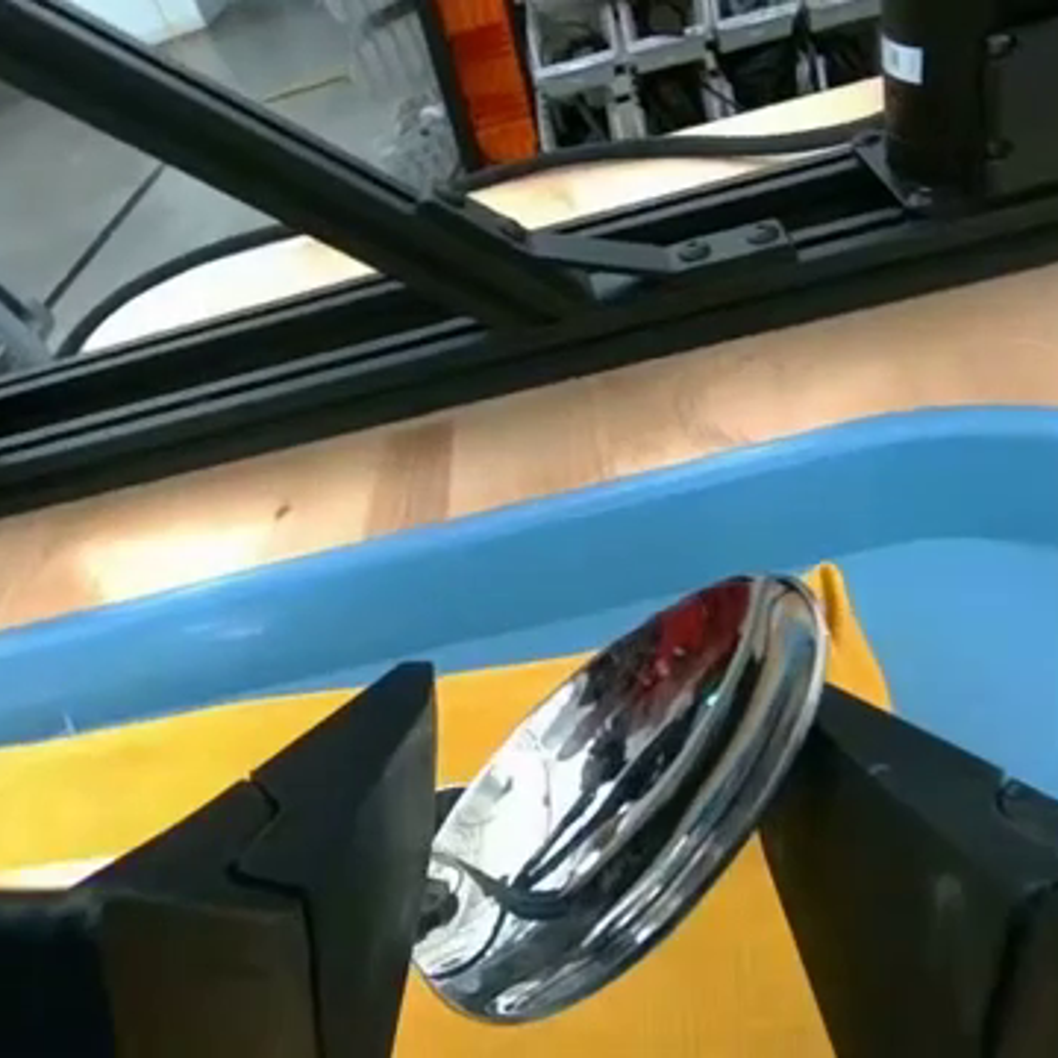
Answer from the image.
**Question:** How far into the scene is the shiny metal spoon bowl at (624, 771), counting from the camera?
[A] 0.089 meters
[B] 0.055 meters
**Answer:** A

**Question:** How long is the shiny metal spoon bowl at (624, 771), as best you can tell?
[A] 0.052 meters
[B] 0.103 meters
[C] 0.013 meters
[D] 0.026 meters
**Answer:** A

